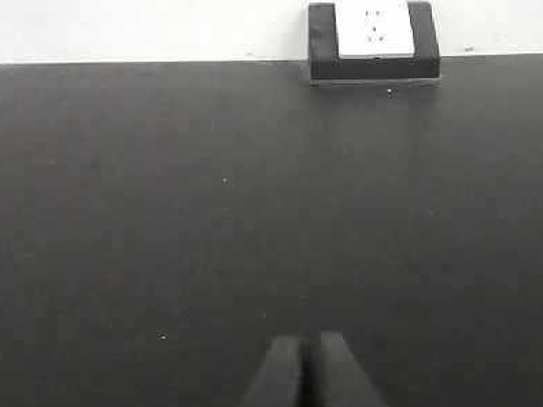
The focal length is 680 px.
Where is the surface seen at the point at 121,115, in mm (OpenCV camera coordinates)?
(-149, -87, 683)

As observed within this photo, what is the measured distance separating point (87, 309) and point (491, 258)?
25.2 cm

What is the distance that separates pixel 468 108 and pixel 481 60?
0.578ft

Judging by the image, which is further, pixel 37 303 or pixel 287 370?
pixel 37 303

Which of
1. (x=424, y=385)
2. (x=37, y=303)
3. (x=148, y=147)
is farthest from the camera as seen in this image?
(x=148, y=147)

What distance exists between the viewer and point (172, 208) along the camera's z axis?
504 millimetres

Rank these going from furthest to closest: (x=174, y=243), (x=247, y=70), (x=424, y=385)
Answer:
(x=247, y=70) → (x=174, y=243) → (x=424, y=385)

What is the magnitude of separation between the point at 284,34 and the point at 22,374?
0.594 m

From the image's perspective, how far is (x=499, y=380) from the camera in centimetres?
33.1

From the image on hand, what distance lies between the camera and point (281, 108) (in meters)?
0.693

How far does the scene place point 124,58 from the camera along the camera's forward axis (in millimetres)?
858

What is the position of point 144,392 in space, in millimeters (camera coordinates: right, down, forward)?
(-62, 93, 334)

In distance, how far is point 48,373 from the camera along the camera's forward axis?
0.349m

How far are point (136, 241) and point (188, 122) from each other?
8.90 inches

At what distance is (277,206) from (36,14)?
492mm

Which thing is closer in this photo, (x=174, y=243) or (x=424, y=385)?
(x=424, y=385)

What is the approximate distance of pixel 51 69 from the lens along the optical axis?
831mm

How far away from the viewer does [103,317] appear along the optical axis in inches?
15.33

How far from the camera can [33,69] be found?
0.832 metres

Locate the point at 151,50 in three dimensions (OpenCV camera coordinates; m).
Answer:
(-0.149, -0.191, 0.854)

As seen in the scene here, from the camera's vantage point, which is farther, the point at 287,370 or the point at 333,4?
the point at 333,4

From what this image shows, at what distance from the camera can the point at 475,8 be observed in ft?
2.713

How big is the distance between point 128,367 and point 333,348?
0.253m
